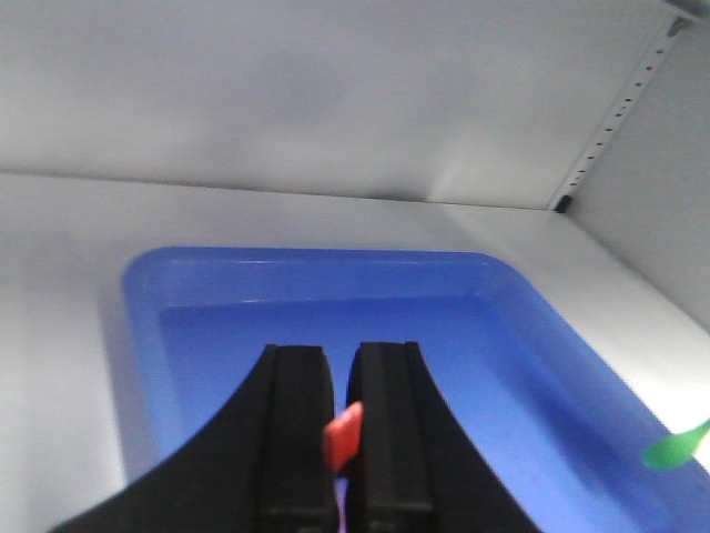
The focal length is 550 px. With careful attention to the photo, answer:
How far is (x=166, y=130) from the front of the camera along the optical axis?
17.20 inches

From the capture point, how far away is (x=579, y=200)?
727 mm

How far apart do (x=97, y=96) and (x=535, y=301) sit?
37.1 centimetres

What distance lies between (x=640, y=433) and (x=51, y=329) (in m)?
0.371

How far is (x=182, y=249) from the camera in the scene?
0.341 meters

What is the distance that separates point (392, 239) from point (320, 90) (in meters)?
0.150

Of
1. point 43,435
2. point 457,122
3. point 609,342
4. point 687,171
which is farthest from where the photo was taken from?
point 687,171

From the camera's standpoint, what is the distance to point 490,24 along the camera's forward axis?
0.514 m

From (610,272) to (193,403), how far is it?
524mm

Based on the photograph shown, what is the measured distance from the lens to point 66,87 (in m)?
0.385

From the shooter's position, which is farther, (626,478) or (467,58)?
(467,58)

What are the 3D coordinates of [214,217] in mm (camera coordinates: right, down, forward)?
(-104, -20, 443)

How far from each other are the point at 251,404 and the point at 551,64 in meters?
0.585

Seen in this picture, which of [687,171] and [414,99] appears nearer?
[414,99]

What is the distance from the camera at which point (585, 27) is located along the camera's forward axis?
56.6cm

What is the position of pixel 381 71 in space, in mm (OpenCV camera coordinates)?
(35, -153, 492)

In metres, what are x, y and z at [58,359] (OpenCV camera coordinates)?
(-0.147, 0.061, 0.286)

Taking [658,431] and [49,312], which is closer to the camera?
[49,312]

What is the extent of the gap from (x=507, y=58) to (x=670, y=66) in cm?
23.0

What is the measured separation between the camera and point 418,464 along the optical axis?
0.249ft

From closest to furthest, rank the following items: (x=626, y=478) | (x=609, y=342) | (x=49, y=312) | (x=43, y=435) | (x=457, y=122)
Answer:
(x=43, y=435), (x=49, y=312), (x=626, y=478), (x=609, y=342), (x=457, y=122)

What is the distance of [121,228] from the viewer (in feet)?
1.286

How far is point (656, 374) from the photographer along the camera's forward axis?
1.594 feet
